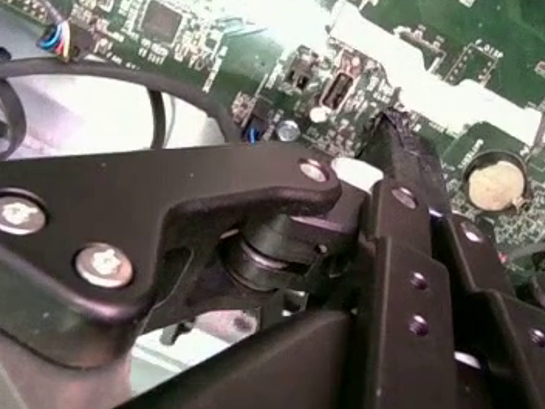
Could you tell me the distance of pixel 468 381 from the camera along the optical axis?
91mm

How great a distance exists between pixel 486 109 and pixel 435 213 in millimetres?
82

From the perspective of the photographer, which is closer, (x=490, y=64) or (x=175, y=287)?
(x=175, y=287)

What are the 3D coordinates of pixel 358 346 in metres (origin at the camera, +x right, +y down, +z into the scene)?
(0.012, 0.019, 0.082)

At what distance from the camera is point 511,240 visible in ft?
0.73

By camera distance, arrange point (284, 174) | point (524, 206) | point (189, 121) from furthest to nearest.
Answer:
1. point (189, 121)
2. point (524, 206)
3. point (284, 174)

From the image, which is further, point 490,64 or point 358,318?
point 490,64

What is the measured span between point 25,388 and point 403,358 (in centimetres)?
4.4

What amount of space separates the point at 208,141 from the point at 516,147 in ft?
0.37

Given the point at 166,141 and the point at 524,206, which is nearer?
the point at 524,206

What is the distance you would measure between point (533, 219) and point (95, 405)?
0.607ft

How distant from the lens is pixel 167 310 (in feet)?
0.34

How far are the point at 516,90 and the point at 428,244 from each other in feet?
0.34

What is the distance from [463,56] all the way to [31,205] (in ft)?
0.49

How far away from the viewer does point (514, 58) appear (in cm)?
18.6

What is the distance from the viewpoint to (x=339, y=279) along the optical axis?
11.8cm

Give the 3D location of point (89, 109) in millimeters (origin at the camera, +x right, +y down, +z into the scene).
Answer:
(-68, -36, 240)

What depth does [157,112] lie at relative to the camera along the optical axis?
0.729 feet

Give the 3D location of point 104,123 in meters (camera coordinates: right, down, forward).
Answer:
(-0.063, -0.031, 0.242)

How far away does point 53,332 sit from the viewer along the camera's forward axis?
7.2 centimetres

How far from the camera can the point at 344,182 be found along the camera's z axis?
13.5cm

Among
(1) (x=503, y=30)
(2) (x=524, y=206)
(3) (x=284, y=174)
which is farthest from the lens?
(2) (x=524, y=206)

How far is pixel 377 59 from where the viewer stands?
19.5 cm
